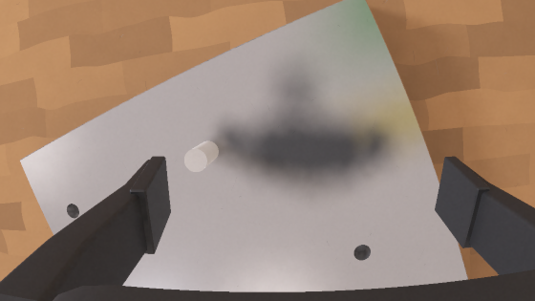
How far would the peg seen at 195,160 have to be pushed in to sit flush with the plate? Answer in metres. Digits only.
0.027

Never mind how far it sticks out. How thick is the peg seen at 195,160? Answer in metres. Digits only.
0.010

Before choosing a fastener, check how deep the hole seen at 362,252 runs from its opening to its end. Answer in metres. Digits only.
0.011

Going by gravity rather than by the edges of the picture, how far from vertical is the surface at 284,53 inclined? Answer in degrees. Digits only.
90

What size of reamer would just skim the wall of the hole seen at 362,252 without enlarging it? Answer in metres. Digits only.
0.009

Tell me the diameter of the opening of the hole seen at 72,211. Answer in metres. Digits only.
0.009

